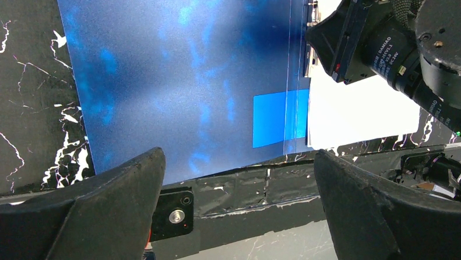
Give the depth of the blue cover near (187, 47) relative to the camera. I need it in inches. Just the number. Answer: 10.7
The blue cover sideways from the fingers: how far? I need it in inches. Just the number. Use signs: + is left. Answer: 2.2
